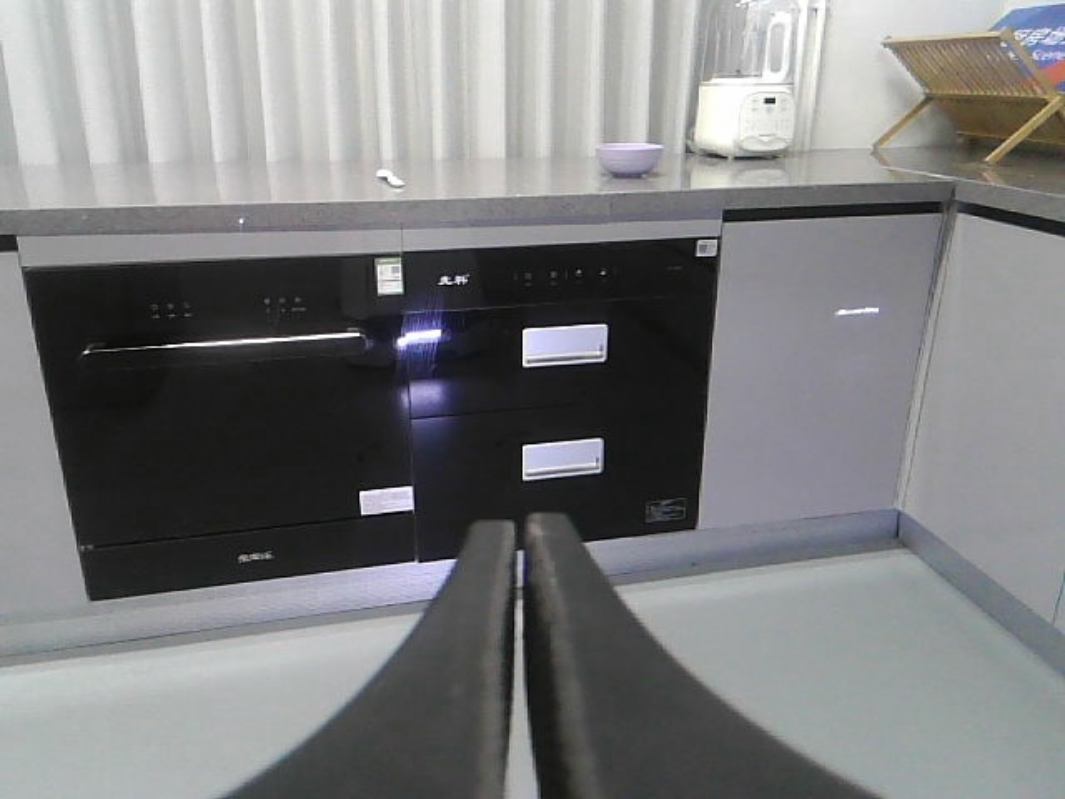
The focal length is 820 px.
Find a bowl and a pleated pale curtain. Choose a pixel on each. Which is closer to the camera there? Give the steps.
Bowl: pixel (629, 158), depth ≈ 156.9 cm
Pleated pale curtain: pixel (333, 75), depth ≈ 184.5 cm
Compare the depths: 156.9 < 184.5
Closer: bowl
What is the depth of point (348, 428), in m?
1.470
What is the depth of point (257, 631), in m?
1.562
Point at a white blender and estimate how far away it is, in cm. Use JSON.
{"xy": [757, 84], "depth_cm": 185.8}
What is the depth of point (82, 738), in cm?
131.5
